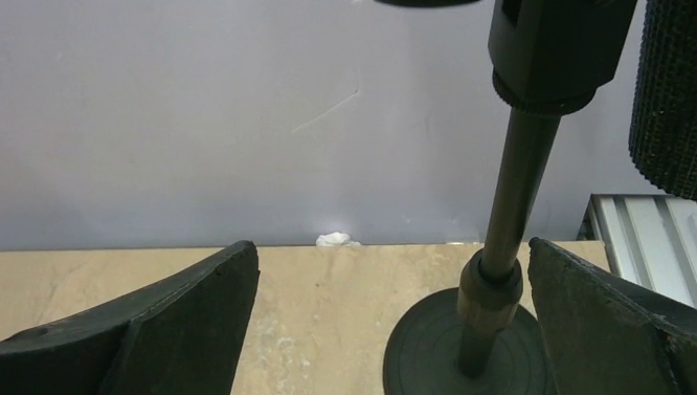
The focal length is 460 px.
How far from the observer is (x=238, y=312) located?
127mm

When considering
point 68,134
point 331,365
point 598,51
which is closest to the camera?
point 598,51

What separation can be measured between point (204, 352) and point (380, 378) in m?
0.209

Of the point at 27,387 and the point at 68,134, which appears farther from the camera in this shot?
the point at 68,134

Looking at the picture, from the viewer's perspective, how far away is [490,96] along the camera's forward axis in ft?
0.875

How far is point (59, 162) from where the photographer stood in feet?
1.175

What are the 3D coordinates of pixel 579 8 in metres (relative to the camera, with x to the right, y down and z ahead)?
(0.041, -0.033, 0.076)

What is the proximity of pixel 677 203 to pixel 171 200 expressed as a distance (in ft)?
1.286

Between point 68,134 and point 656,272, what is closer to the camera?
point 656,272

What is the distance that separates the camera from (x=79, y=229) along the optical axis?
415 millimetres

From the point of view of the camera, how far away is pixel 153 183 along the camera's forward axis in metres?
0.365

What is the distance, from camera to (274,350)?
0.315 meters

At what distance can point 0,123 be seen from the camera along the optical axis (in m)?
0.329

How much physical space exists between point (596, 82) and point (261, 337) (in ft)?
0.934

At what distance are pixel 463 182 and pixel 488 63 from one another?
10.2cm

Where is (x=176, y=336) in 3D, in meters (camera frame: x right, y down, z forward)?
(-0.034, 0.028, 0.095)

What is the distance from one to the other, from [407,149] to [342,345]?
0.458 ft

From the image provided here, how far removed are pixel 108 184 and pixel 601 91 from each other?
36.0 centimetres

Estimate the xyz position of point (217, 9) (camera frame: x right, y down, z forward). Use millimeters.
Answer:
(-69, -100, 249)

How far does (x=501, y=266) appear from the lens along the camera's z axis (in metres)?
0.156

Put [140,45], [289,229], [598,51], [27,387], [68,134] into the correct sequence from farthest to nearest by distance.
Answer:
[289,229] → [68,134] → [140,45] → [598,51] → [27,387]

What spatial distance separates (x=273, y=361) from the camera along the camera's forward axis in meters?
0.310
